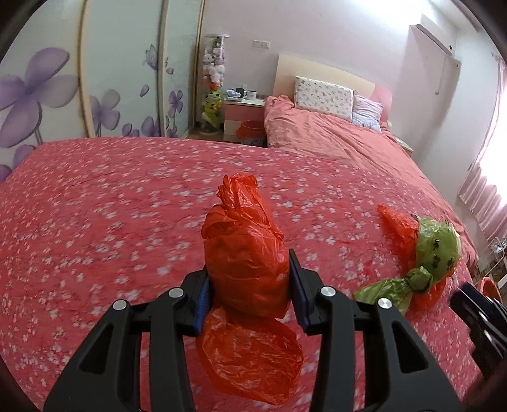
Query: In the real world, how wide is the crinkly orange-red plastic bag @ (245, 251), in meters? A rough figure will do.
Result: 0.04m
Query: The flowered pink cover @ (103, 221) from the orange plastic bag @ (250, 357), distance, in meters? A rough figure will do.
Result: 0.22m
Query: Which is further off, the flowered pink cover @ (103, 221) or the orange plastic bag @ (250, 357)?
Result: The flowered pink cover
